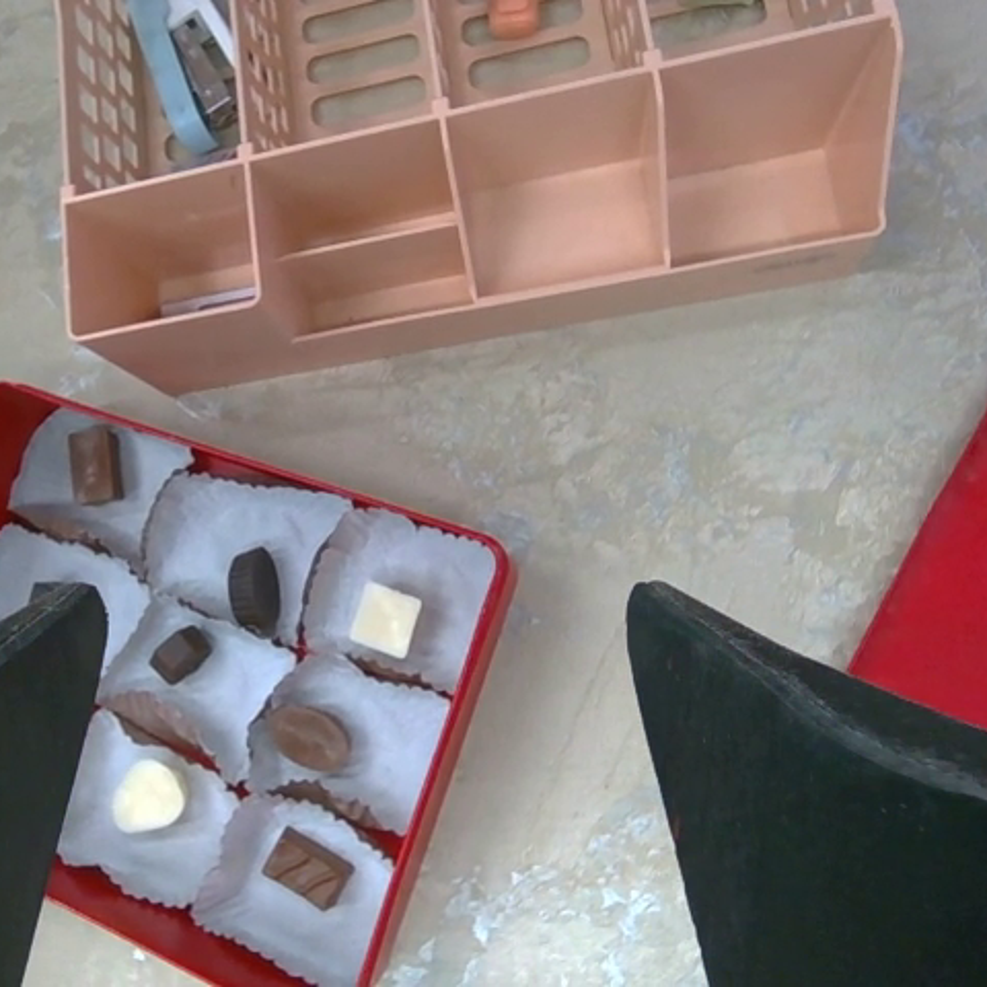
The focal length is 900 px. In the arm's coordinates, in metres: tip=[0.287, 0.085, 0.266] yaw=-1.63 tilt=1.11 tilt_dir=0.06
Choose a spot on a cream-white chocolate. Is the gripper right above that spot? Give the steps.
Cream-white chocolate: at (383, 628)
Where the gripper would land: (492, 652)
Error right in the picture ≈ -0.049 m
Error up in the picture ≈ 0.011 m
Picture right, in the arm's axes = (cos(yaw), sin(yaw)) = (cos(-1.63), sin(-1.63)) = (-0.059, -0.998)
Picture up, in the arm's axes = (-sin(yaw), cos(yaw)) = (0.998, -0.059)
Move = error right · picture right + error up · picture up = -0.049 · (-0.059, -0.998) + 0.011 · (0.998, -0.059) = (0.014, 0.048) m
Target = tip + move = (0.287, 0.085) + (0.014, 0.048) = (0.301, 0.133) m
Distance to move = √(0.014² + 0.048²) = 0.050 m
Lined up (within 0.02 m)? 0.050 ≥ 0.02, so no
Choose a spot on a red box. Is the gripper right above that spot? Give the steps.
Red box: at (13, 410)
Where the gripper would land: (492, 652)
Error right in the picture ≈ -0.219 m
Error up in the picture ≈ 0.112 m
Picture right, in the arm's axes = (cos(yaw), sin(yaw)) = (cos(-1.63), sin(-1.63)) = (-0.059, -0.998)
Picture up, in the arm's axes = (-sin(yaw), cos(yaw)) = (0.998, -0.059)
Move = error right · picture right + error up · picture up = -0.219 · (-0.059, -0.998) + 0.112 · (0.998, -0.059) = (0.125, 0.212) m
Target = tip + move = (0.287, 0.085) + (0.125, 0.212) = (0.412, 0.297) m
Distance to move = √(0.125² + 0.212²) = 0.246 m
Lined up (within 0.02 m)? 0.246 ≥ 0.02, so no
